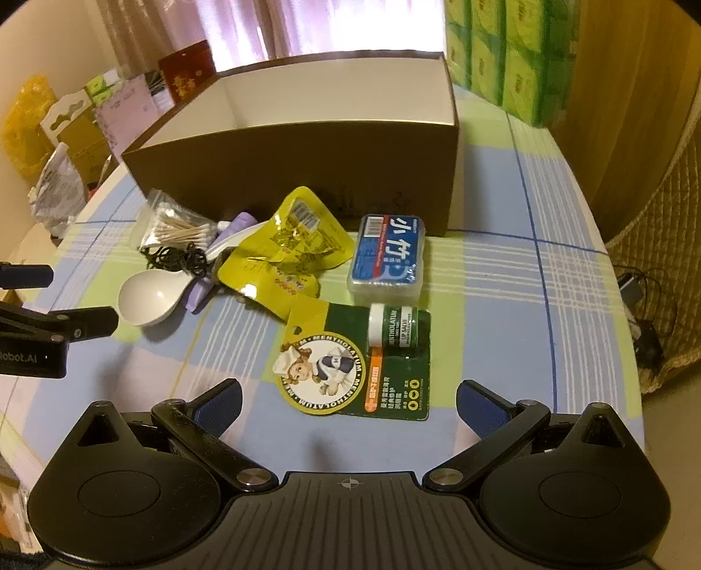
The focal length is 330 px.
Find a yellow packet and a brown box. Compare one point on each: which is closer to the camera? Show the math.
Yellow packet: at (274, 266), depth ~ 26.2 cm
Brown box: at (359, 127), depth ~ 23.1 cm
Compare the depths: 23.1 < 26.2
Closer to the camera: brown box
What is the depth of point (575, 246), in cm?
26.8
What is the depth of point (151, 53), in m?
0.90
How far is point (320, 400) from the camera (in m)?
0.22
